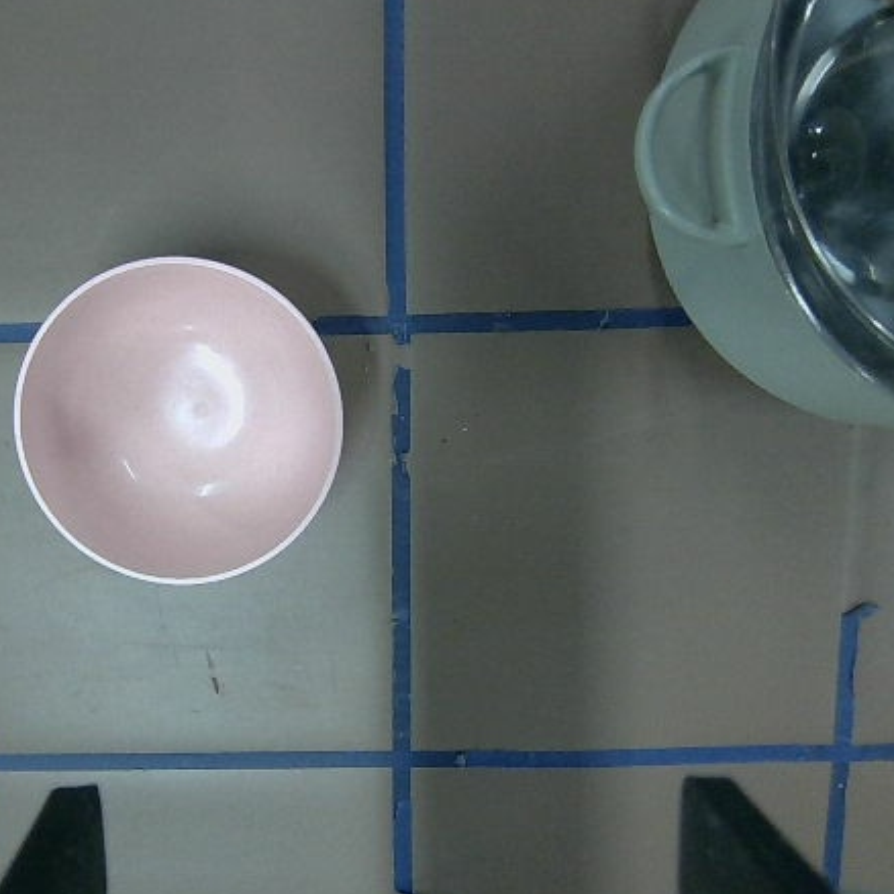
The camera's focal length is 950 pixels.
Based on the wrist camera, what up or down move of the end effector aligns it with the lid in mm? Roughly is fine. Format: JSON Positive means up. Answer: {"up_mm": 184}
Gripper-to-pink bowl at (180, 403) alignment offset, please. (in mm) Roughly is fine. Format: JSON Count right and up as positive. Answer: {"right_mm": -82, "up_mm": 54}
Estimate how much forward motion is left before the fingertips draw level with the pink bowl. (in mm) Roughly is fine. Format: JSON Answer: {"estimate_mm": 334}
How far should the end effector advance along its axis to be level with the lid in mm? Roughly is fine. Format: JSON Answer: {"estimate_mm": 286}
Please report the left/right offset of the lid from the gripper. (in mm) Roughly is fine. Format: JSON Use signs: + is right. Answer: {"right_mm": 230}
